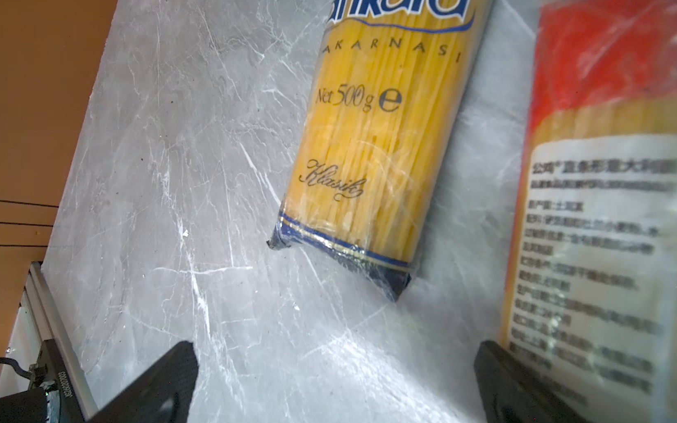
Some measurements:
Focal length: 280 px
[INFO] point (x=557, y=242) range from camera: 83 mm.
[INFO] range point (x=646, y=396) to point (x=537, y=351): 22 mm.
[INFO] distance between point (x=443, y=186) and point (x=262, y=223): 120 mm.
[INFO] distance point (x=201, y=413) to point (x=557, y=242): 235 mm.
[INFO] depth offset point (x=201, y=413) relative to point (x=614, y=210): 126 mm.
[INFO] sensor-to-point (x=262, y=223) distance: 190 mm.
